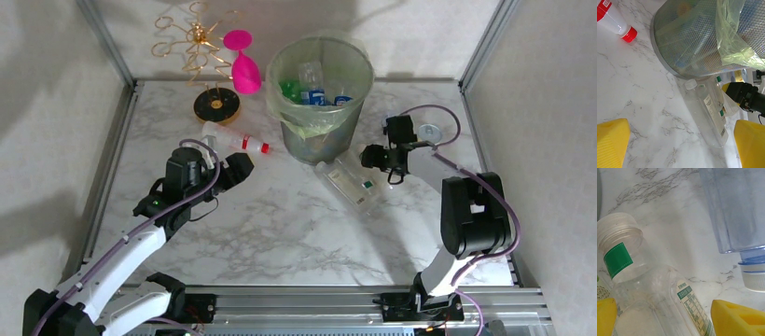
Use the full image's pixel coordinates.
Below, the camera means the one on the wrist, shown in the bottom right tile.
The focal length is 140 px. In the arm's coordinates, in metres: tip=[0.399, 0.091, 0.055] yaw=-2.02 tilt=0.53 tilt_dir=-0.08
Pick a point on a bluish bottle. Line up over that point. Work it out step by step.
Bluish bottle: at (740, 213)
Where the gripper would land: (673, 292)
Offset right in the picture ≈ 0.061 m
Offset up in the picture ≈ 0.074 m
Picture right, in the arm's axes = (cos(yaw), sin(yaw)) = (cos(-2.02), sin(-2.02)) = (-0.434, -0.901)
Picture up, in the arm's axes = (-sin(yaw), cos(yaw)) = (0.901, -0.434)
Move = offset right × picture right + offset up × picture up = 0.061 × (-0.434, -0.901) + 0.074 × (0.901, -0.434) = (0.040, -0.087) m
New position = tip + move = (0.399, 0.091) + (0.040, -0.087) = (0.439, 0.004) m
Length of the move = √(0.040² + (-0.087)²) = 0.096 m
Already lined up (within 0.02 m)? 0.096 ≥ 0.02, so no
